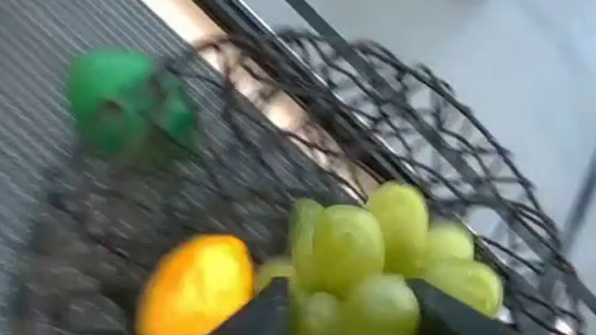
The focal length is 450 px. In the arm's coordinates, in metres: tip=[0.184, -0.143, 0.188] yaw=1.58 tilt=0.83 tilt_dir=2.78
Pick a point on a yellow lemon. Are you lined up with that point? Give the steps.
Yellow lemon: at (193, 294)
Going straight down, the gripper lands at: (354, 294)
Offset right in the image ~ -0.022 m
Offset up in the image ~ 0.030 m
Image right, in the arm's axes = (cos(yaw), sin(yaw)) = (cos(1.58), sin(1.58)) = (-0.009, 1.000)
Image up, in the arm's axes = (-sin(yaw), cos(yaw)) = (-1.000, -0.009)
Move = offset right * image right + offset up * image up = -0.022 * (-0.009, 1.000) + 0.030 * (-1.000, -0.009) = (-0.030, -0.022) m
Target = tip + move = (0.184, -0.143) + (-0.030, -0.022) = (0.154, -0.165) m
Length of the move = sqrt((-0.030)**2 + (-0.022)**2) = 0.037 m
Lined up (within 0.02 m)? 0.037 >= 0.02, so no
